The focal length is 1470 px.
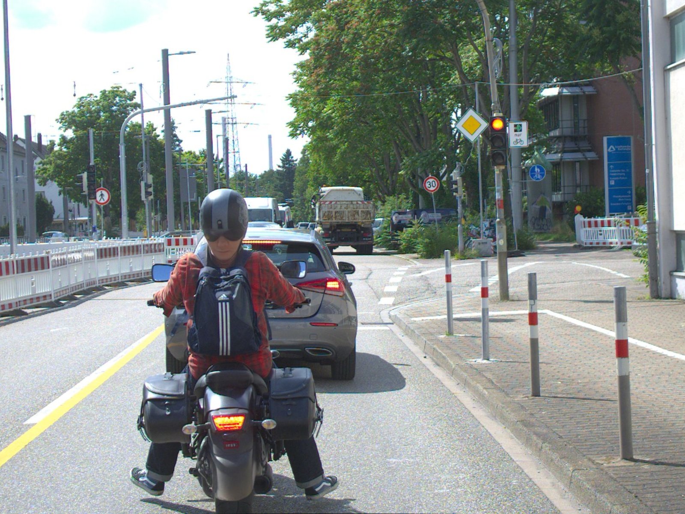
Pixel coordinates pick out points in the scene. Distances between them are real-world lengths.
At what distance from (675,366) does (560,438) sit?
403cm

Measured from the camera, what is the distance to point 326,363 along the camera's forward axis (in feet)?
45.2

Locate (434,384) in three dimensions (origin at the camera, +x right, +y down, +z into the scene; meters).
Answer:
(0.85, 1.17, 13.64)

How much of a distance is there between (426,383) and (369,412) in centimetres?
223

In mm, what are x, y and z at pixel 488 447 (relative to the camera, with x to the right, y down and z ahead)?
(960, 1250, 9686)

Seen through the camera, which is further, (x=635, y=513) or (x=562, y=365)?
(x=562, y=365)

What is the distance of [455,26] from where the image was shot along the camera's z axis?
5367 centimetres

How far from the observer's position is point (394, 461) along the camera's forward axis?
9.37 meters

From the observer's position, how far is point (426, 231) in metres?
64.9

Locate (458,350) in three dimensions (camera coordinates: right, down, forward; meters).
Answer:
(1.26, 1.00, 15.86)

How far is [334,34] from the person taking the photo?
7221cm

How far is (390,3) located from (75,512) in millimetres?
48444

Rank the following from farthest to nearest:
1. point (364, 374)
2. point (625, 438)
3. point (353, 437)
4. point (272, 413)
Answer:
point (364, 374) > point (353, 437) > point (625, 438) > point (272, 413)

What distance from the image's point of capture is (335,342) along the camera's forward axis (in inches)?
521

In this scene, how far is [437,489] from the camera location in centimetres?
830

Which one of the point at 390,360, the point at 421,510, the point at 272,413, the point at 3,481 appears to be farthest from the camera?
the point at 390,360

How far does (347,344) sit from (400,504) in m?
5.38

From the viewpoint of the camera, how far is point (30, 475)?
8750 millimetres

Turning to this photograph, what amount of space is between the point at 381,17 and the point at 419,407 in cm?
4470

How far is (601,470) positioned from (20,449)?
3.89 meters

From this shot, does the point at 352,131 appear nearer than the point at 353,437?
No

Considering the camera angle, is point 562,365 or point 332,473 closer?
point 332,473

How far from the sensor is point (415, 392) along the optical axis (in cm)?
1302
